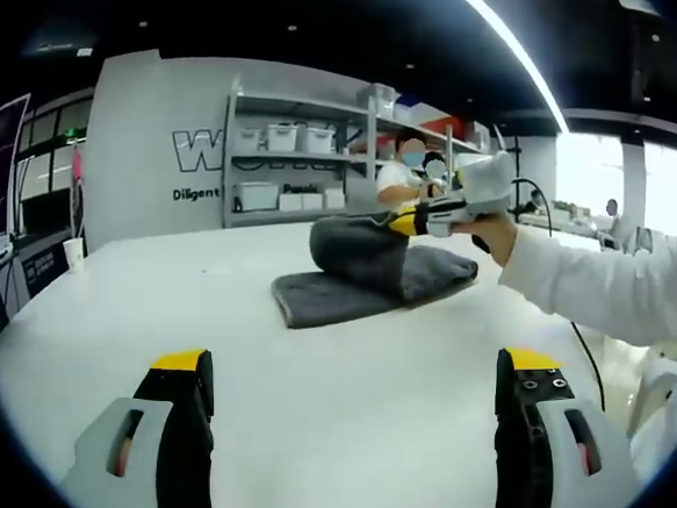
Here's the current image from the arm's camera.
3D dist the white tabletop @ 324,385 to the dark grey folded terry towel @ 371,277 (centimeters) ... 22
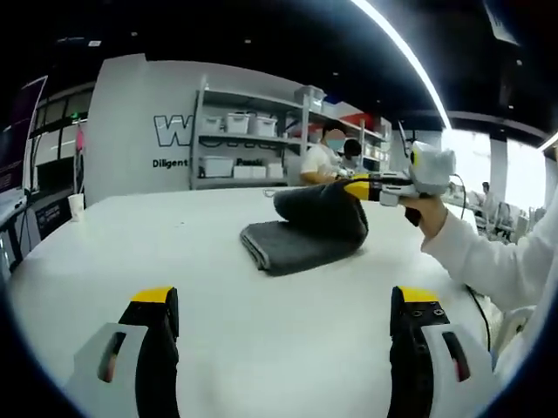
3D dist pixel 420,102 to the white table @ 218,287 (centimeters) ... 531
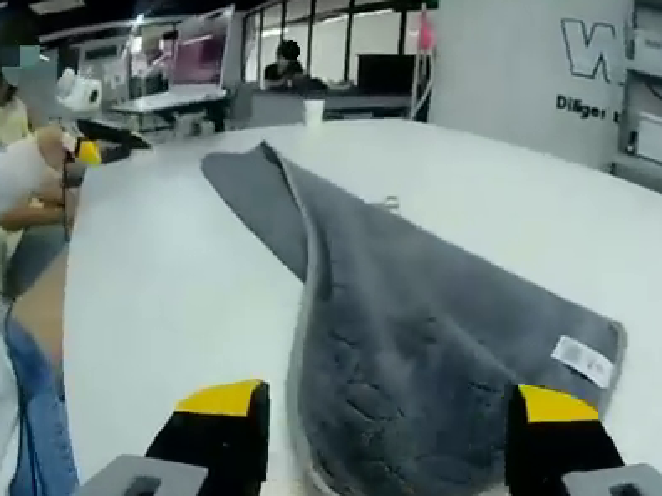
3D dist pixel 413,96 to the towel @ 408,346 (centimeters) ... 308
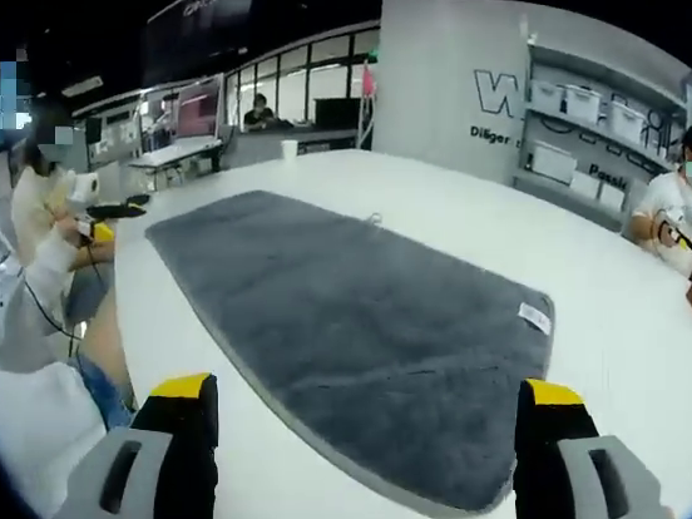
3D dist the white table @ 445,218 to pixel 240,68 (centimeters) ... 742
